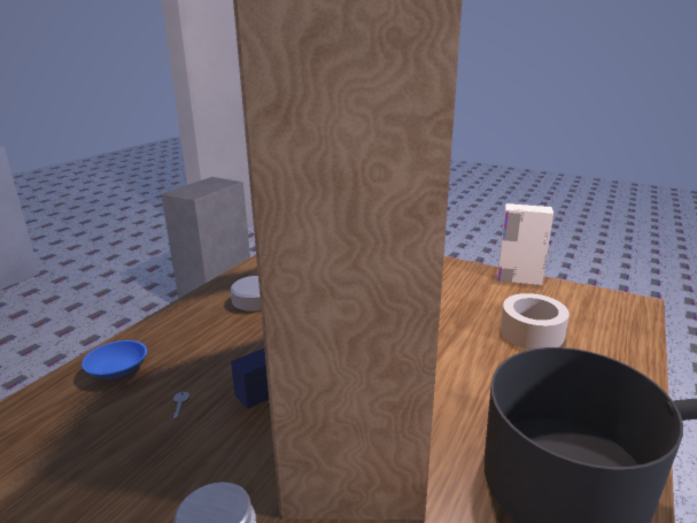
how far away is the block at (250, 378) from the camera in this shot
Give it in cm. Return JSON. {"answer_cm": 71.6}
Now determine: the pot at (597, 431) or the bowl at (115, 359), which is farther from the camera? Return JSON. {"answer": "bowl"}
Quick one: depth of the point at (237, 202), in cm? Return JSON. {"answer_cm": 253.9}
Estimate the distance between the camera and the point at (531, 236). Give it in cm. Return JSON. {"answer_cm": 101.1}
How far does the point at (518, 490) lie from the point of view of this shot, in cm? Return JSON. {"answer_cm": 53.7}
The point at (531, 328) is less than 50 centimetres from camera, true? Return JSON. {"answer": false}
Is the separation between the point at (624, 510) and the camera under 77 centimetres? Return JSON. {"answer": true}
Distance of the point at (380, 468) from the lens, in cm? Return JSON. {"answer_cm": 53.3}
